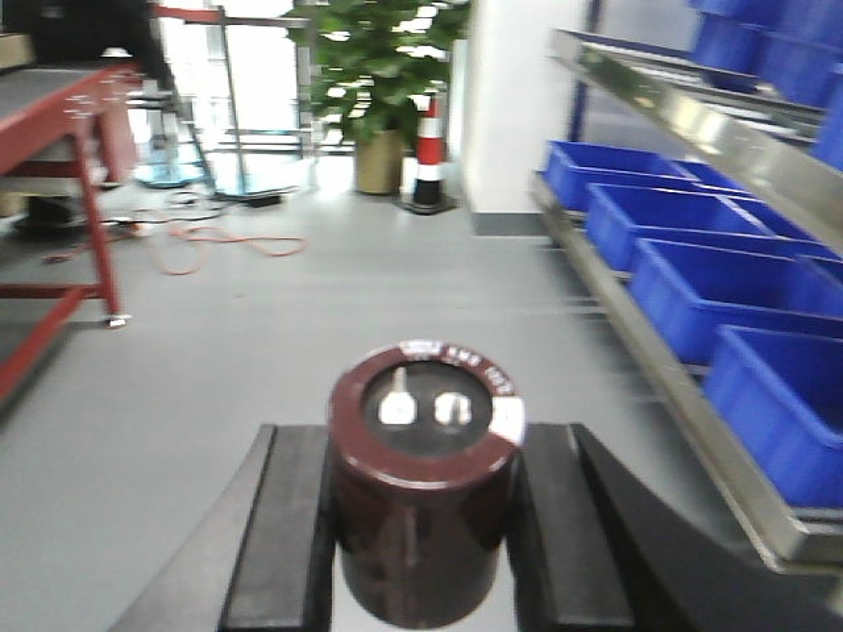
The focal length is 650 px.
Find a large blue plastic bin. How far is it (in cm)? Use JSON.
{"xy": [569, 171], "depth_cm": 215.3}
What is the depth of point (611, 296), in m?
1.76
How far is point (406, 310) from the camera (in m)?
2.25
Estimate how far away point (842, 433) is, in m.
1.34
